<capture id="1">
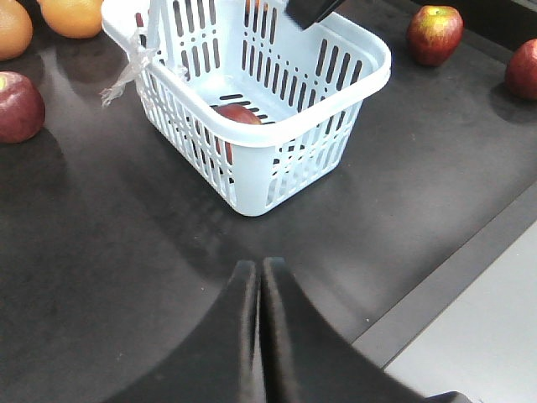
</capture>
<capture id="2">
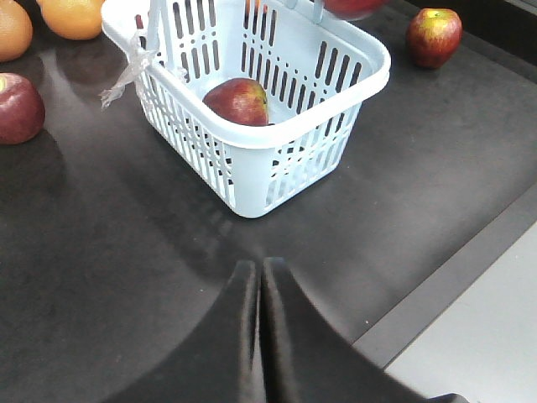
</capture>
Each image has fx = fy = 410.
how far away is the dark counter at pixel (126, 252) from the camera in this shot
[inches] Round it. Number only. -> 16
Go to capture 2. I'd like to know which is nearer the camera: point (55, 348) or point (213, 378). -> point (213, 378)
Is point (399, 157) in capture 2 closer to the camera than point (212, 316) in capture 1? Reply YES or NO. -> NO.
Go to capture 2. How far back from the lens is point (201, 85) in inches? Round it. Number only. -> 23
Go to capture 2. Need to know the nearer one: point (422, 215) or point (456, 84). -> point (422, 215)
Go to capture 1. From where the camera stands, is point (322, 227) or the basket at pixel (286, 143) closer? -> basket at pixel (286, 143)
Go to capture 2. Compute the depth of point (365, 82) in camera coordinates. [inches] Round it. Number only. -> 15
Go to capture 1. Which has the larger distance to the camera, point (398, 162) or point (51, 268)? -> point (398, 162)
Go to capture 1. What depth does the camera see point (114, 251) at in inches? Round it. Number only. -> 16
